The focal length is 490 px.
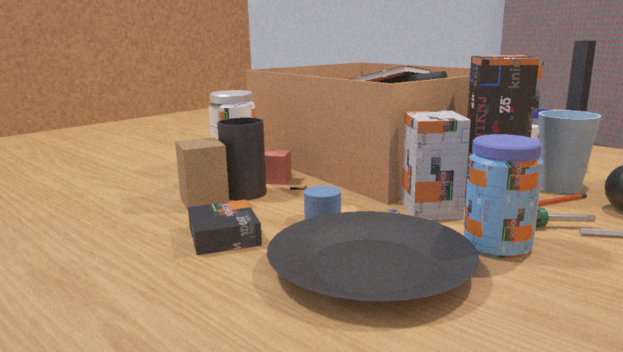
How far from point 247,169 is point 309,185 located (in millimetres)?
122

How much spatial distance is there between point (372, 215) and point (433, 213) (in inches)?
3.47

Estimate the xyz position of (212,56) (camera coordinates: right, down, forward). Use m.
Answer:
(-0.327, -0.395, 1.638)

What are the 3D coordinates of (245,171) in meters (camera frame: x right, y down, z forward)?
(-0.096, -0.006, 0.721)

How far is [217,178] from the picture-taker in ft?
2.275

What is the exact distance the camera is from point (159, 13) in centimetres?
147.7

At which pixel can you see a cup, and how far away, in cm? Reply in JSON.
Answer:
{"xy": [566, 148], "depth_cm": 71.2}

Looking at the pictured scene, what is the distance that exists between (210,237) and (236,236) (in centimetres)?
3.0

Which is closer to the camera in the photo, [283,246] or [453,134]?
[283,246]

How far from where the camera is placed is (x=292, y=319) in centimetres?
42.7

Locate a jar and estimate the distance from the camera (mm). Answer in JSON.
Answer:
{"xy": [502, 194], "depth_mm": 509}

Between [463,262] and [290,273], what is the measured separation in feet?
0.558

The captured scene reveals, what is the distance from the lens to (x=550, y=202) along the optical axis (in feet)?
2.262

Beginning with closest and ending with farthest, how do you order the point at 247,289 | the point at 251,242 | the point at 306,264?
the point at 247,289 < the point at 306,264 < the point at 251,242

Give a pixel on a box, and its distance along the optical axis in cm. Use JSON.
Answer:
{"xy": [202, 171], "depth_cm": 68.2}

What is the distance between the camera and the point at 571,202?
698 mm

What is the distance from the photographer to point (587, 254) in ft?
1.769

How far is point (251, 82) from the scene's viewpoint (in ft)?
3.146

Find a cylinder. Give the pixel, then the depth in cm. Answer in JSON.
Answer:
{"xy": [321, 201], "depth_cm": 62.0}

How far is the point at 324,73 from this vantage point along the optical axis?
3.532 feet

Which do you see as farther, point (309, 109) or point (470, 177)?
point (309, 109)
